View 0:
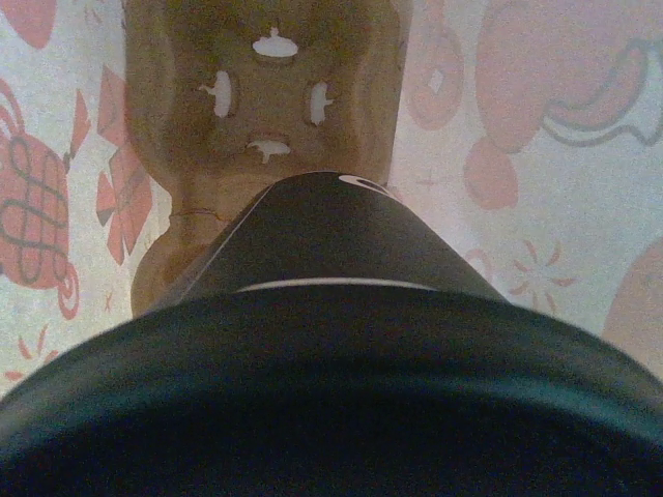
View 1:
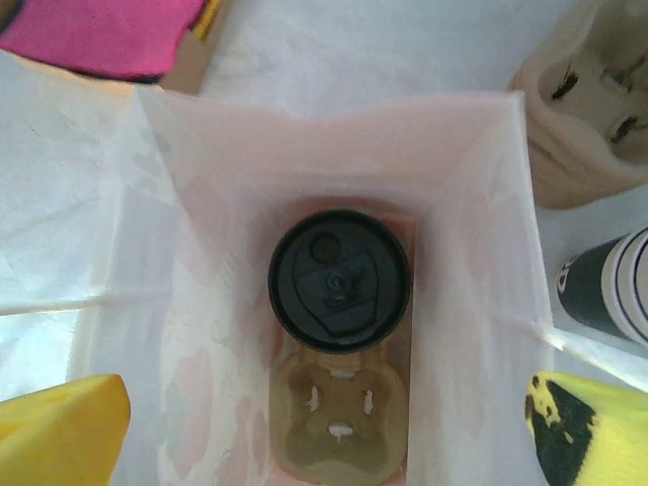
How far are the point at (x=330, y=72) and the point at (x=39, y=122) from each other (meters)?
roughly 0.322 m
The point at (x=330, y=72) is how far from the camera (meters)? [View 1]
roughly 0.396 m
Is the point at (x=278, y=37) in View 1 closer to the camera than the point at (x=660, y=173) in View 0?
no
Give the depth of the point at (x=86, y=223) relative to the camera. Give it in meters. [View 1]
roughly 0.410 m
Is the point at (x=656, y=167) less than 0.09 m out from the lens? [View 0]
no
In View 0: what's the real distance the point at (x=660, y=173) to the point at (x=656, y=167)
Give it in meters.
roughly 0.004 m
